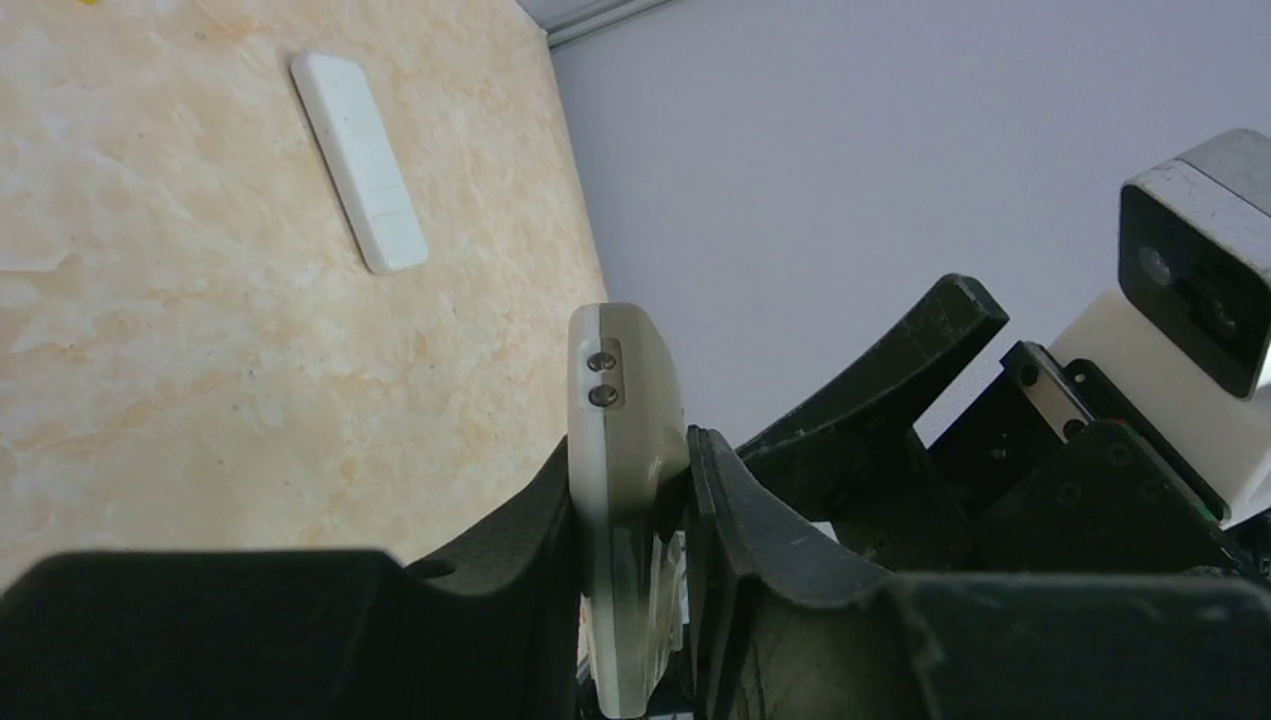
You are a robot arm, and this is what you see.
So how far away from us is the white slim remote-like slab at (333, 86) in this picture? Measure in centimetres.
38.4 centimetres.
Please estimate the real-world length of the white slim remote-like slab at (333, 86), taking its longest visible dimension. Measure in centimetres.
13.2 centimetres.
